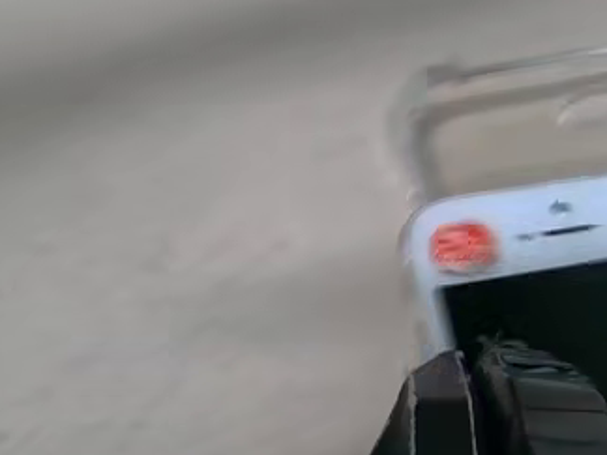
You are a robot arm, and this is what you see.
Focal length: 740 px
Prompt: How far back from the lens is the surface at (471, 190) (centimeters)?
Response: Approx. 14.4 cm

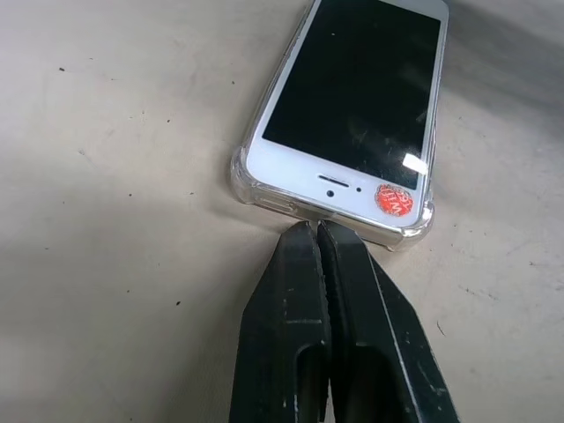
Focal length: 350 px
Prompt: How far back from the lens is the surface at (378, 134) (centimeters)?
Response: Approx. 11.5 cm

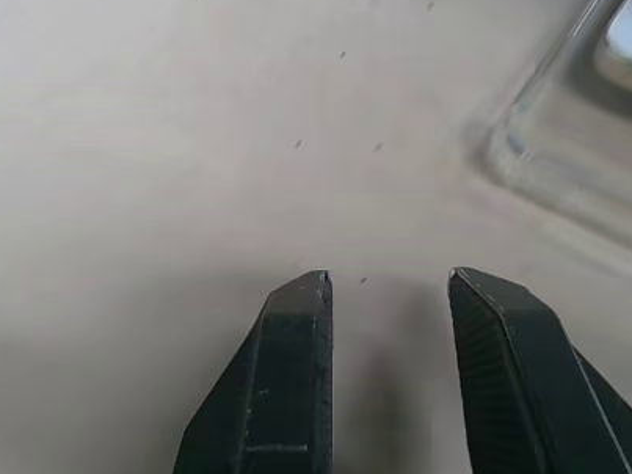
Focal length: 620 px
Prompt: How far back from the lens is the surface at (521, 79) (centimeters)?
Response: Approx. 14.6 cm

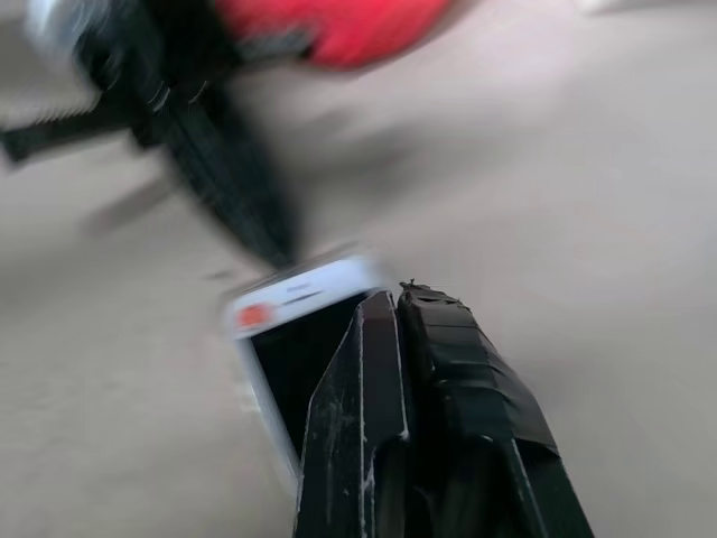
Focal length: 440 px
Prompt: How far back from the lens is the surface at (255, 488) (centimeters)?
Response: Approx. 13.4 cm

